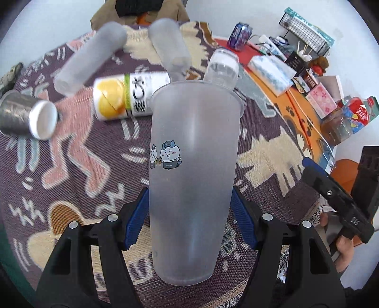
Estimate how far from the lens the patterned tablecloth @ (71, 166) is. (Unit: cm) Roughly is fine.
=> Estimated at 15 centimetres.
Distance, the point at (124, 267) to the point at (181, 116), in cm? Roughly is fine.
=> That's roughly 10 centimetres.
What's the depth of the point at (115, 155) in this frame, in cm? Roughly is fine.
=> I'd say 18 centimetres.
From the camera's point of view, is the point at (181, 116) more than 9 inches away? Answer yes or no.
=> No.
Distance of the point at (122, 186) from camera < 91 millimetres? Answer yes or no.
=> No.
